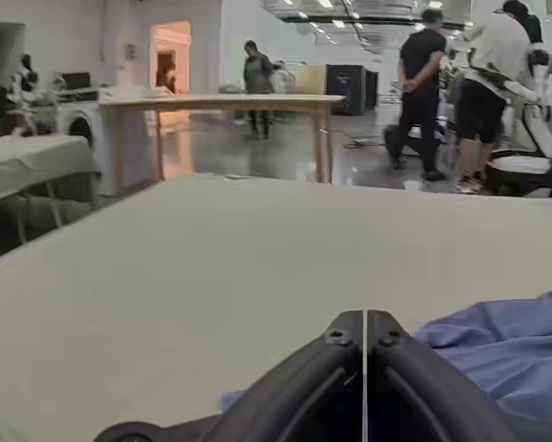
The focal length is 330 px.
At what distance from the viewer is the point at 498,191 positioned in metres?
2.198

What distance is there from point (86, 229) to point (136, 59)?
7.661 metres

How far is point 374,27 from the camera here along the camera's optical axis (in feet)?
22.227

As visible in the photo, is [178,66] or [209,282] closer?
[209,282]

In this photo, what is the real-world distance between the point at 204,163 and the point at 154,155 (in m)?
0.943

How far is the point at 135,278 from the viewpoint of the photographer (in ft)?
2.139

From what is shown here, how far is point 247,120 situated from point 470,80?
17.423 feet

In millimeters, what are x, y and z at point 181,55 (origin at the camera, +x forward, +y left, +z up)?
(6828, 2332, 3590)

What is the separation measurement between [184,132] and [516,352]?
6.535m

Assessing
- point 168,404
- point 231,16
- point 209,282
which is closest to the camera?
point 168,404

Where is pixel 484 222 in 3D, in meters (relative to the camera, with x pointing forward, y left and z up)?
(0.800, -0.575, -0.020)

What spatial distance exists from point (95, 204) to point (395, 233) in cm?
186.3

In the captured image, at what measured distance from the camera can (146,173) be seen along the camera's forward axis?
2.917 metres

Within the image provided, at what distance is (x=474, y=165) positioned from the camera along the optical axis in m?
2.254

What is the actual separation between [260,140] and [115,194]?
3.292 metres

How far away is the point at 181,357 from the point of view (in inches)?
17.81

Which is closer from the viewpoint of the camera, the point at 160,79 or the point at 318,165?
the point at 318,165

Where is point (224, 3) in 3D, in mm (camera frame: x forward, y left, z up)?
(6078, 1341, 4493)

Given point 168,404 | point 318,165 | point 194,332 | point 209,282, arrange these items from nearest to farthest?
1. point 168,404
2. point 194,332
3. point 209,282
4. point 318,165

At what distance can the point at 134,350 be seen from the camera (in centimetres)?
46.2

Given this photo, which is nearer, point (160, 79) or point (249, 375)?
point (249, 375)

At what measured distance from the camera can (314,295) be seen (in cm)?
57.8

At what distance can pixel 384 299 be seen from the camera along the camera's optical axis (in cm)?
54.3
